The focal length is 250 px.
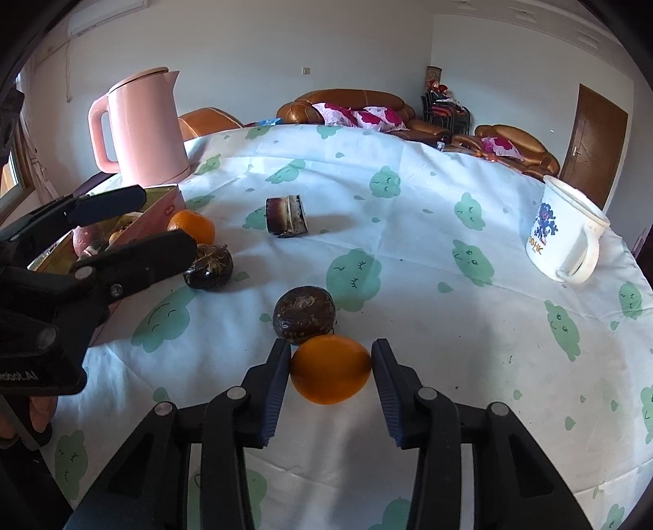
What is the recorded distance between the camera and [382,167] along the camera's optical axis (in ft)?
1.08

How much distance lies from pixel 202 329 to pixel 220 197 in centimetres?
21.3

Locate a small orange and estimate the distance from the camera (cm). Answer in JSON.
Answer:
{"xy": [331, 375], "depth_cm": 10.4}

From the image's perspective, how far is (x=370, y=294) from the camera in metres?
0.18

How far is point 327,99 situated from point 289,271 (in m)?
2.81

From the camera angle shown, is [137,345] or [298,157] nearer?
[137,345]

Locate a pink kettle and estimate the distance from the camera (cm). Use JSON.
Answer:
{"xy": [143, 126], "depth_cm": 26.2}

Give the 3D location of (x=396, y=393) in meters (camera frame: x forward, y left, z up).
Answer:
(0.077, -0.023, -0.038)

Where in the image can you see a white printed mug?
[565, 241]

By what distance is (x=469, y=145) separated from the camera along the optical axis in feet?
8.12

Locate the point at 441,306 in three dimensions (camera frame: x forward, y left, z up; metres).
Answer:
(0.173, -0.084, -0.019)

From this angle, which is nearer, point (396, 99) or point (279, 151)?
point (279, 151)

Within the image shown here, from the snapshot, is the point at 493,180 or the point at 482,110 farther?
the point at 482,110

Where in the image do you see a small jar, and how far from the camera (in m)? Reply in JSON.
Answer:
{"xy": [286, 216], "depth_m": 0.218}

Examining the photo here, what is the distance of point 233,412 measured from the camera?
0.07 metres

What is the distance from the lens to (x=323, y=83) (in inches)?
90.21

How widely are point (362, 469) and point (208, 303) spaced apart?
15.2 cm

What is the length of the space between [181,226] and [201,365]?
0.12m

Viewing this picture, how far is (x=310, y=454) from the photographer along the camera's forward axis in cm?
10.4

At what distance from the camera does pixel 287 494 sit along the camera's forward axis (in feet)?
0.29

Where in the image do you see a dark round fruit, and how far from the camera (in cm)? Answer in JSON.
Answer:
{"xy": [304, 312], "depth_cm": 14.2}

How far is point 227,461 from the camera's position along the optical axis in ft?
0.16
